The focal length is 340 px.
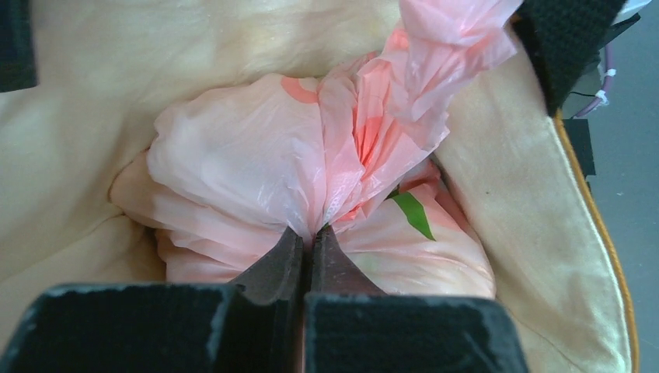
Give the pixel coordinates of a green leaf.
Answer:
(412, 214)

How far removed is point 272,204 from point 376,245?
2.02 inches

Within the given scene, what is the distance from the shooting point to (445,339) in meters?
0.031

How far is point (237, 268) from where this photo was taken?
0.167 m

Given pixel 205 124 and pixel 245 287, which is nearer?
pixel 245 287

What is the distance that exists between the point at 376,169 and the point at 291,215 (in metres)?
0.040

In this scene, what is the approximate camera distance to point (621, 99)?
0.383 meters

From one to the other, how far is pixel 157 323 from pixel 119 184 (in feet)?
0.604

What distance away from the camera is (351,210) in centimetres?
14.0

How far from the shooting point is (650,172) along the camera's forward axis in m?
0.367

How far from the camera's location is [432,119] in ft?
0.439

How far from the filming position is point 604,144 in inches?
14.72

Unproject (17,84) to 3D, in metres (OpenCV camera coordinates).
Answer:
(-0.093, -0.031, 0.099)

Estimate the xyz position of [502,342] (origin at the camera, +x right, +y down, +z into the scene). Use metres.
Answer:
(0.016, 0.014, 0.031)

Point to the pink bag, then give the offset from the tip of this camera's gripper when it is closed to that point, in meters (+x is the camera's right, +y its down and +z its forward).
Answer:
[233,155], offset (-0.039, -0.033, 0.008)

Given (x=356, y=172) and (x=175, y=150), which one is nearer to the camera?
(x=356, y=172)

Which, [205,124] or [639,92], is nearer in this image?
[205,124]

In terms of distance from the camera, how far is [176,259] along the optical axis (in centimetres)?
18.8

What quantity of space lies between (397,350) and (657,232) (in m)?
0.475
